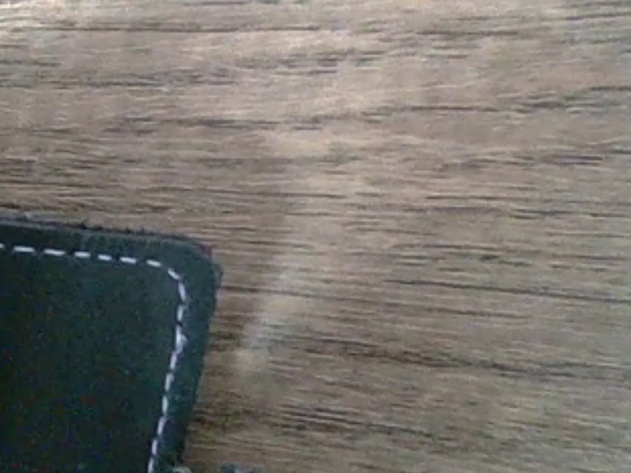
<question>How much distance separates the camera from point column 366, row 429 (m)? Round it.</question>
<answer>approximately 0.10m</answer>
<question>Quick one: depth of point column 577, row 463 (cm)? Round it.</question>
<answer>approximately 9cm</answer>
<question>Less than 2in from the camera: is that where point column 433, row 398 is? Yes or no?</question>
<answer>no</answer>
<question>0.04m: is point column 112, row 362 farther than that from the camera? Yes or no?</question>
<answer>yes</answer>
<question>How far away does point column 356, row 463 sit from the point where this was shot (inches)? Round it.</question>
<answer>approximately 4in</answer>
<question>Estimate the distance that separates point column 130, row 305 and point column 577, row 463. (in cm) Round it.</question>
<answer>approximately 5cm</answer>
